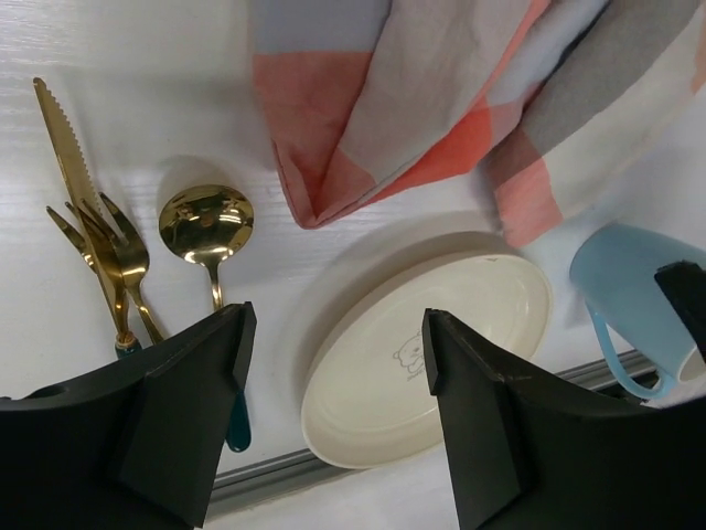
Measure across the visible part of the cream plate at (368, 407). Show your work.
Actual span ≈ 18.7 cm
Edges: (313, 451), (521, 258)
Apparent span = √((521 − 313)² + (451 − 258)²) = 284 px
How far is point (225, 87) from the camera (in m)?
0.163
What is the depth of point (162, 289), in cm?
20.5
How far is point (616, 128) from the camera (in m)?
0.221
